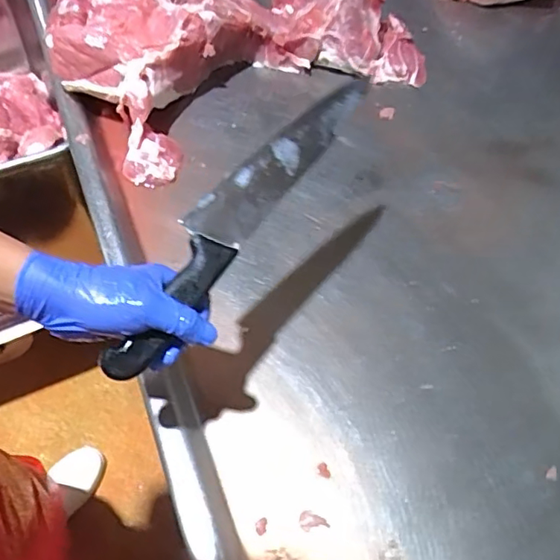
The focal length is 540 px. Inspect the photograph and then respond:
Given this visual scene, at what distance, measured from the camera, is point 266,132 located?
75.3 cm

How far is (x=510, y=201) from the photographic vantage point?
2.347 feet

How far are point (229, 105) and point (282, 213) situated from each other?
0.204 meters

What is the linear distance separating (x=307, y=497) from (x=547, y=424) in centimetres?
26.4

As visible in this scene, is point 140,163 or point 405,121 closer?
point 140,163

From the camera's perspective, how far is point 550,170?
749 mm

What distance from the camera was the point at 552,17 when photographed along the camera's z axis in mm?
1008

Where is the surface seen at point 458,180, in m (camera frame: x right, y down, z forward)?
(0.242, -0.135, 0.731)

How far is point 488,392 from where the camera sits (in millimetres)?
571

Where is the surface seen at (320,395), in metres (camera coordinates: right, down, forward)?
(0.042, 0.119, 0.554)

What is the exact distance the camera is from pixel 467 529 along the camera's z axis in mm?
498

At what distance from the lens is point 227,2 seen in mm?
788

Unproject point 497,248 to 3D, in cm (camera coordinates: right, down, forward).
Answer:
(27.1, -4.0, 67.5)

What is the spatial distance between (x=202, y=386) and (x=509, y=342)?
34.5cm

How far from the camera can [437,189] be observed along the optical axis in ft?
2.364

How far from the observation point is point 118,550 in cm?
115.4

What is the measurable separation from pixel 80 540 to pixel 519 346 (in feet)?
3.279

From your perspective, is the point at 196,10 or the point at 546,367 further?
the point at 196,10

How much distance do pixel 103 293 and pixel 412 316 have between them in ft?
1.176

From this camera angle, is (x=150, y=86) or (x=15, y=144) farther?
(x=15, y=144)

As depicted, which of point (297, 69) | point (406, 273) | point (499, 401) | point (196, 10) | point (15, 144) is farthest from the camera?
point (15, 144)

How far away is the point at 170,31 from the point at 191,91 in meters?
0.085

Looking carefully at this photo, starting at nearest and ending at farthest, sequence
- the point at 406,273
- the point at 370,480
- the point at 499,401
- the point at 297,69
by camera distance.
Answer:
the point at 370,480 < the point at 499,401 < the point at 406,273 < the point at 297,69
